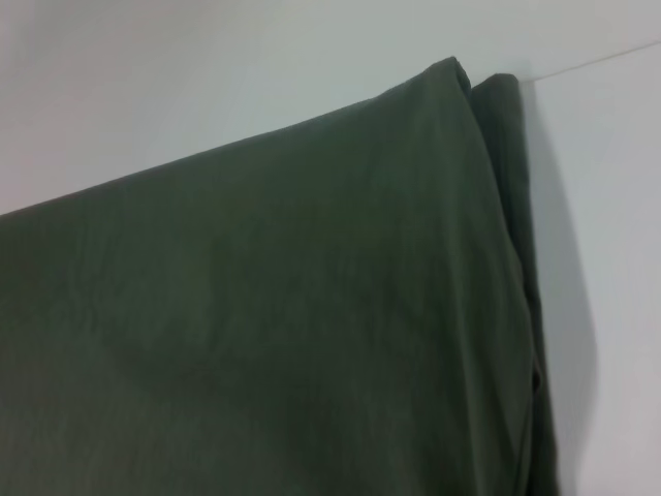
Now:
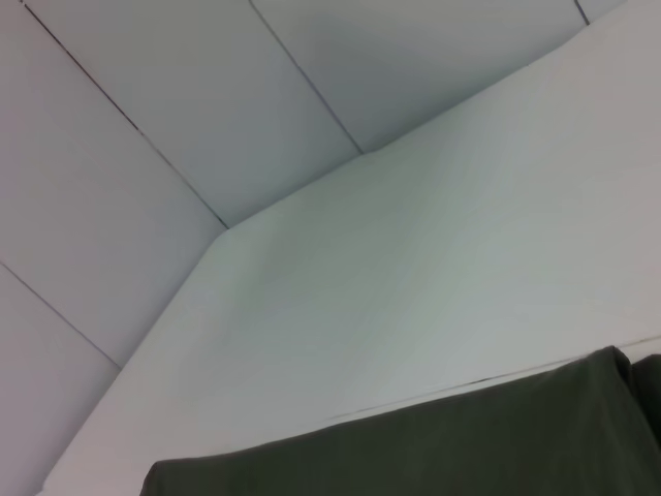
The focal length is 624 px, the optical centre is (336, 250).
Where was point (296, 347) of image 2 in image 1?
[65, 132]
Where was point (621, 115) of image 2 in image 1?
out of view
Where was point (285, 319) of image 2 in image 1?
[52, 102]
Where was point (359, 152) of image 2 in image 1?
out of view
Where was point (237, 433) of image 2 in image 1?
out of view
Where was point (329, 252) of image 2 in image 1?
[112, 22]
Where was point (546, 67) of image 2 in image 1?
out of view
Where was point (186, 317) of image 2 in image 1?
out of view
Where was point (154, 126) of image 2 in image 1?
out of view
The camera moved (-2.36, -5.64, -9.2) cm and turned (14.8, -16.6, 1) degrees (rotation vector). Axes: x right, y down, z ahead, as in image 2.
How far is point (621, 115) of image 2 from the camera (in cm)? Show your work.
Same point in image 1: out of view, so can't triangulate
Estimated depth ≈ 61.6 cm
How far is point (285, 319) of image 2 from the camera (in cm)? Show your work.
Same point in image 1: (52, 102)
Lens distortion: small
With the camera's turn undone = (52, 102) rotated by (-14.8, 16.6, -1) degrees = (254, 275)
Shift in y = 275 - 319 = -44 px
Pixels from centre = 275 - 250 = 25 px
Depth = (focal length × move down - pixels from centre × move ahead) / shift = (624 × (-5.64) - 25 × (-9.2)) / (-44) = (-3519.36 - (-230)) / (-44) = -3289.36 / (-44) = 74.8 cm
